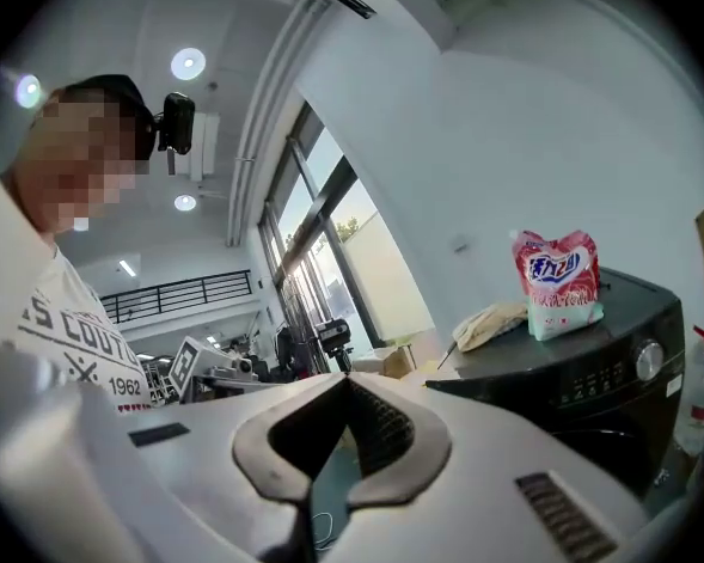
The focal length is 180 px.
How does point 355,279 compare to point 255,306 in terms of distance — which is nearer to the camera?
point 355,279

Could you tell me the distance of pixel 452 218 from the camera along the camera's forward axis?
93.9 cm

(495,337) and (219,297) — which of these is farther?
(219,297)

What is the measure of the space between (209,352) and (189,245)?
5433 millimetres

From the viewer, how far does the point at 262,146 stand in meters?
2.65

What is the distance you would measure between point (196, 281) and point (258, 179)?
2.87m

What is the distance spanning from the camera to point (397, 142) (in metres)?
1.07

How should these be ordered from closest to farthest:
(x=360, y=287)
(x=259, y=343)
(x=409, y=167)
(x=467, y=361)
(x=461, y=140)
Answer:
(x=467, y=361)
(x=461, y=140)
(x=409, y=167)
(x=360, y=287)
(x=259, y=343)

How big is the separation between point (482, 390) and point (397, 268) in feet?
4.72

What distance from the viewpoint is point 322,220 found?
91.57 inches

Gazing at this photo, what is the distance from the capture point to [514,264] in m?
0.74

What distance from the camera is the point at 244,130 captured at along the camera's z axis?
7.638ft

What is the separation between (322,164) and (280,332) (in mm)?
2777

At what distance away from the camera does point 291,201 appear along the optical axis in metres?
3.02

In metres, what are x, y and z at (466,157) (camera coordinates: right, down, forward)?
(0.641, -0.696, 0.792)

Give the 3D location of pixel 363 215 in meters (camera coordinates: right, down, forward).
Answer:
(0.130, -0.715, 1.894)

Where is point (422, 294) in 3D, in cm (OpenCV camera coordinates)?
(47.3, 8.8, 116.3)

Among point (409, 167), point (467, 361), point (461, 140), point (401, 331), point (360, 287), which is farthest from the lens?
point (360, 287)

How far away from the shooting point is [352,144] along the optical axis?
137.2 cm

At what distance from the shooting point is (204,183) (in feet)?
10.29

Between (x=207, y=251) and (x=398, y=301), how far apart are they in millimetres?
4858

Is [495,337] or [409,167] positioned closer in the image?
[495,337]

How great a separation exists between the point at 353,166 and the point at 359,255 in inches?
37.13
